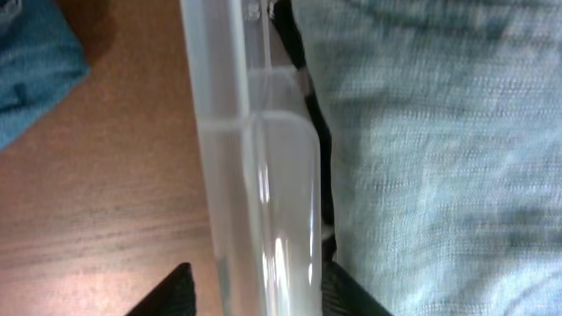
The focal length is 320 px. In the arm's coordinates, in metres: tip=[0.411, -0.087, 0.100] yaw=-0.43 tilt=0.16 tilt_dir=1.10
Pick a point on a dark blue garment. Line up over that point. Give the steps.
Dark blue garment: pixel (15, 64)
Going straight down, the gripper lands at: (258, 168)
Error right in the image ≈ -0.112 m
Error up in the image ≈ 0.061 m
Image right, in the arm's axes = (cos(yaw), sin(yaw)) = (cos(-0.43), sin(-0.43)) = (0.909, -0.417)
Image up, in the arm's axes = (-sin(yaw), cos(yaw)) = (0.417, 0.909)
Move = error right × image right + error up × image up = -0.112 × (0.909, -0.417) + 0.061 × (0.417, 0.909) = (-0.076, 0.102) m
New position = tip + move = (0.411, -0.087) + (-0.076, 0.102) = (0.335, 0.015) m
Distance to move = √((-0.076)² + 0.102²) = 0.127 m
Lined up before moving (within 0.02 m)? 0.127 ≥ 0.02, so no
